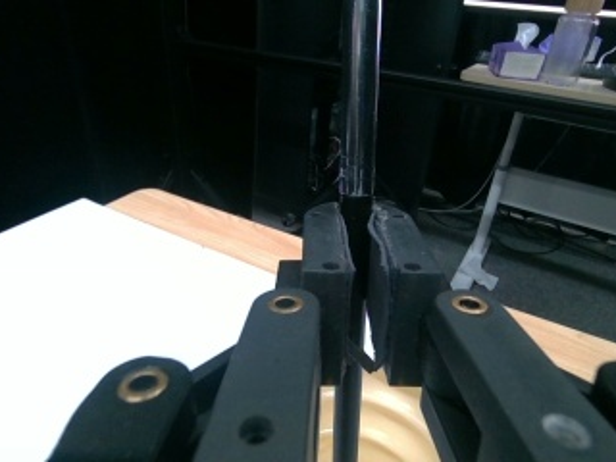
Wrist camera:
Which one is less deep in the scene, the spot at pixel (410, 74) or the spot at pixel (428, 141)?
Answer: spot at pixel (410, 74)
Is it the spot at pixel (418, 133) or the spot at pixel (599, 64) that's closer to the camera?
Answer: spot at pixel (599, 64)
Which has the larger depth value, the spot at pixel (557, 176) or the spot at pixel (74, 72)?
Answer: spot at pixel (557, 176)
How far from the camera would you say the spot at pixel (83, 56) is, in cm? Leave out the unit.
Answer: 117.6
